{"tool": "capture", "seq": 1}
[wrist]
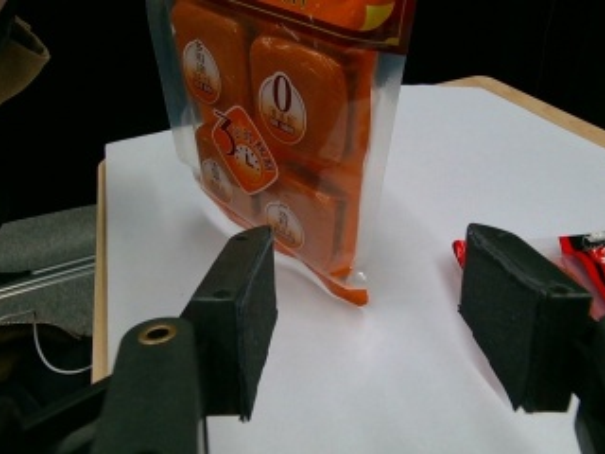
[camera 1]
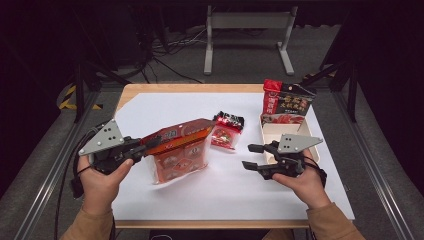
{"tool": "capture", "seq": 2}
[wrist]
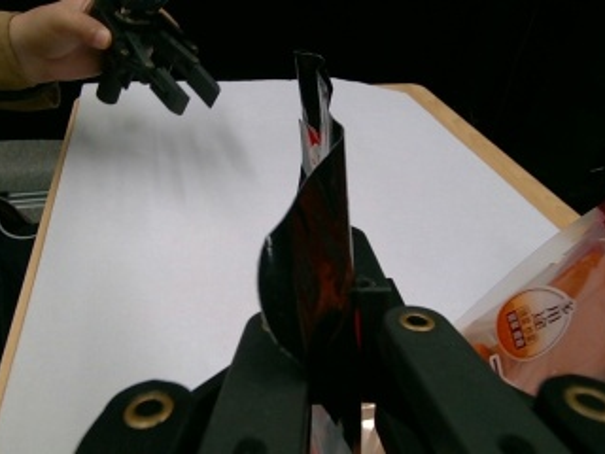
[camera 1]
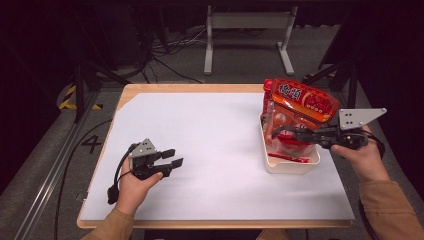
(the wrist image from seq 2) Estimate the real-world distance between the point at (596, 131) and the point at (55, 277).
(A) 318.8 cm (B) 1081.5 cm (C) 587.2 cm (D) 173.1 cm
D
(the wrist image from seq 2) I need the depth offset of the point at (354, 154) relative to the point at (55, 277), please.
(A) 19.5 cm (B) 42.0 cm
A
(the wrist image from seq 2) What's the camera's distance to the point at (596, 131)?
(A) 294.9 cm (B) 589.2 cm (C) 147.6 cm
C
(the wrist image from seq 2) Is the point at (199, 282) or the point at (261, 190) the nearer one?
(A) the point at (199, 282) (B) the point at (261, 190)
A
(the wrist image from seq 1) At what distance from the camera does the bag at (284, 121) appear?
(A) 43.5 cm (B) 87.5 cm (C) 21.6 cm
C
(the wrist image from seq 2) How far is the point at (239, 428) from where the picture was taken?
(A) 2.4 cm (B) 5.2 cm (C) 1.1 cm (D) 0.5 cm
B
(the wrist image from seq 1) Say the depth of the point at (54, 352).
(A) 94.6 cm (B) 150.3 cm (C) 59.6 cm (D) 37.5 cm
D
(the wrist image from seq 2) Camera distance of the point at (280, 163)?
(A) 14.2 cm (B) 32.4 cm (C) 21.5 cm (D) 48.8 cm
D
